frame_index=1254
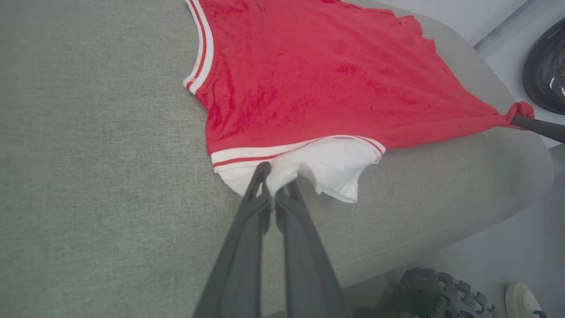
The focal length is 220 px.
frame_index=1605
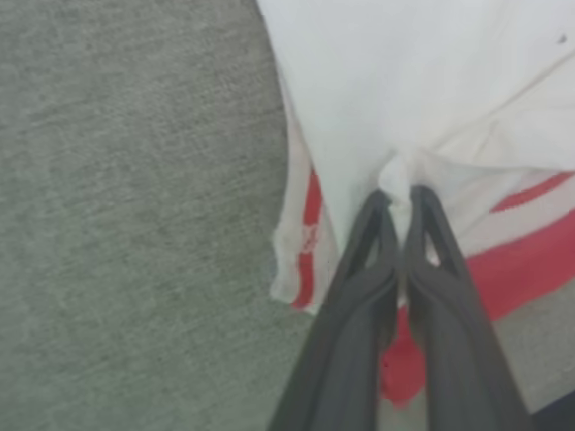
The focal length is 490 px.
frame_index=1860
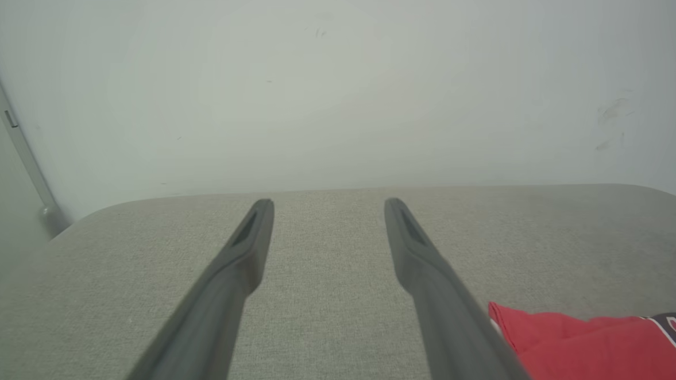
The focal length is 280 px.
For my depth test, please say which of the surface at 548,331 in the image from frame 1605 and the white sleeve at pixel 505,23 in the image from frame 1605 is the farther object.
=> The surface at 548,331 in the image from frame 1605, I'd say.
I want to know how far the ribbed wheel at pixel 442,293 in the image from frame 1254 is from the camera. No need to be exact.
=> That's 49 centimetres.
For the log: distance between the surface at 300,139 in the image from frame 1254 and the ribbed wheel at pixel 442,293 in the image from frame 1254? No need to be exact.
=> Somewhere around 56 centimetres.
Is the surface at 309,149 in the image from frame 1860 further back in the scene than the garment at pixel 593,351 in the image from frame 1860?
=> yep
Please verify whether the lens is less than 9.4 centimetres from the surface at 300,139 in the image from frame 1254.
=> nope
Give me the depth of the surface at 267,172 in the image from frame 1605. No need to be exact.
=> Around 12 centimetres.
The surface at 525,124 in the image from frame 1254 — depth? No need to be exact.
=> Somewhere near 29 centimetres.
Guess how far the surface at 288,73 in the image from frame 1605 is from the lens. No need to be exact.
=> It's 12 centimetres away.
